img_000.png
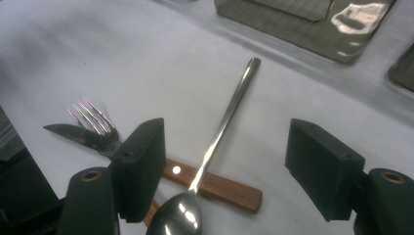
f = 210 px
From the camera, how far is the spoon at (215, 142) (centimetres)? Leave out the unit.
17.2
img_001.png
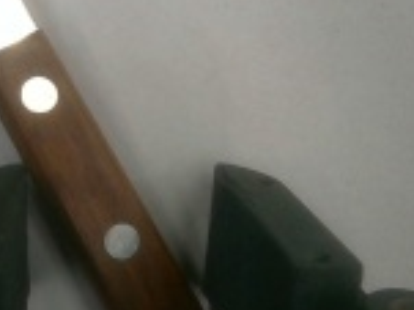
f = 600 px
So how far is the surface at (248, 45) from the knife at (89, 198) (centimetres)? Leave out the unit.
4.1
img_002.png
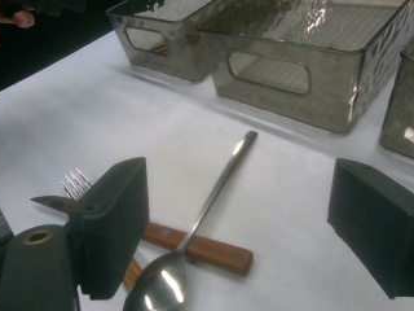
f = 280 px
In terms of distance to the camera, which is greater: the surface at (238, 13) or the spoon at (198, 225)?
surface at (238, 13)
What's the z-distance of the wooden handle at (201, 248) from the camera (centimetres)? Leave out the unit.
18.4
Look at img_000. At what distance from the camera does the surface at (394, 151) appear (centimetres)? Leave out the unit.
14.4
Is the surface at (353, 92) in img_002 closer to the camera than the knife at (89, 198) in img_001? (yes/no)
No.
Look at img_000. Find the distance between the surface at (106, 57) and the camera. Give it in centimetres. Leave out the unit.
24.2
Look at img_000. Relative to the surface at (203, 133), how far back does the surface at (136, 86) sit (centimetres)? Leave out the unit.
3.7
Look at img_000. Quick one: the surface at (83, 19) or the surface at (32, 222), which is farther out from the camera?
surface at (83, 19)
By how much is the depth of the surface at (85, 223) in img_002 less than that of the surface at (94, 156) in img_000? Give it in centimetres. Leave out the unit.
12.3
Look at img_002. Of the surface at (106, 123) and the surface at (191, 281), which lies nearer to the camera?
surface at (191, 281)
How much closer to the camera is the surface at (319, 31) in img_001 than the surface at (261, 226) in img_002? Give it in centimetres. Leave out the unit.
8.2
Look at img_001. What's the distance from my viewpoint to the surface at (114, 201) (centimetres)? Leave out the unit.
9.7
